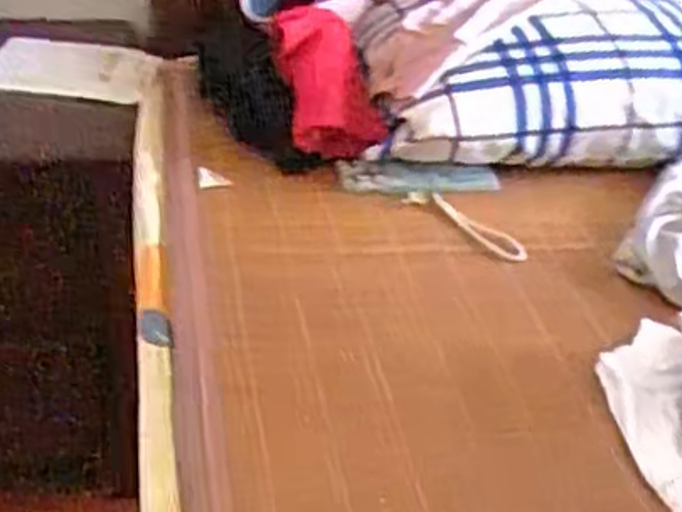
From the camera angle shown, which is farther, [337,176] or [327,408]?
[337,176]

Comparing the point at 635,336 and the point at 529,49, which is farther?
the point at 529,49

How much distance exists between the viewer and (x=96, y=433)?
3.502 feet

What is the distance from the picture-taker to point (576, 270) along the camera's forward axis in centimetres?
95.6

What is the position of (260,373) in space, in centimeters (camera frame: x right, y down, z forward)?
(-6.3, 9.1, 80.9)

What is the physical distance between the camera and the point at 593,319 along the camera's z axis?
2.908 feet

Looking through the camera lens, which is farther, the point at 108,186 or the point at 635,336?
the point at 108,186

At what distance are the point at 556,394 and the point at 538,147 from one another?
1.017 ft

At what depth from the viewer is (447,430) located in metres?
0.791

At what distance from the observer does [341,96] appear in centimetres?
112.1

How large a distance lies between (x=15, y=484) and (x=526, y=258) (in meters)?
0.577

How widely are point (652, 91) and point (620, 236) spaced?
0.591 ft

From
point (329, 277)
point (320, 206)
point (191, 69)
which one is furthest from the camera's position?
point (191, 69)

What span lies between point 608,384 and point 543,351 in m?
0.081

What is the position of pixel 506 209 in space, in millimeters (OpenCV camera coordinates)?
(165, -46, 1019)

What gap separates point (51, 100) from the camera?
3.764ft

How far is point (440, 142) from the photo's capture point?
1.022m

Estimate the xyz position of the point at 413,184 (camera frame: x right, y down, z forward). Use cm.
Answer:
(7.3, -7.2, 102.7)

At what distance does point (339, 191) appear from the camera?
102.6 cm

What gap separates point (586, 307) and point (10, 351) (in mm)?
576

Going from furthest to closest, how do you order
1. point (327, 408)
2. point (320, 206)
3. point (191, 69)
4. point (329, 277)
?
1. point (191, 69)
2. point (320, 206)
3. point (329, 277)
4. point (327, 408)

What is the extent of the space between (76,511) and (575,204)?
0.607 metres

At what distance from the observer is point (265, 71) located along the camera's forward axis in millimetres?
1144
